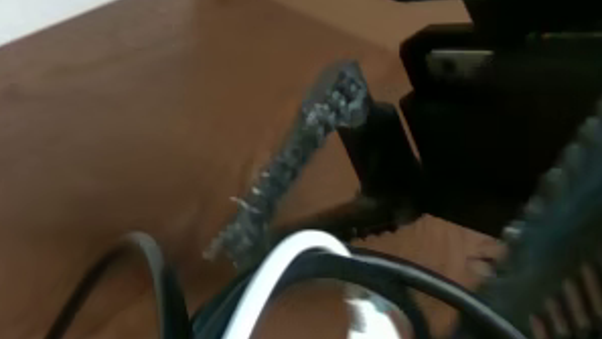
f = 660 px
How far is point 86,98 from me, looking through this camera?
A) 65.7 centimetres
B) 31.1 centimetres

A

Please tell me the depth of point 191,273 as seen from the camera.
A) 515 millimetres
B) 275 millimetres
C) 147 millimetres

A

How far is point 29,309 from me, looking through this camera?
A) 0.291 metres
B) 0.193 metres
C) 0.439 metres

C

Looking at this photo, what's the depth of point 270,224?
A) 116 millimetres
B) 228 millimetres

B

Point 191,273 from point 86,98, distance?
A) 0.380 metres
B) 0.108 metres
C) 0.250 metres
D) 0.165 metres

C

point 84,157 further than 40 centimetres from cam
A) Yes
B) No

A

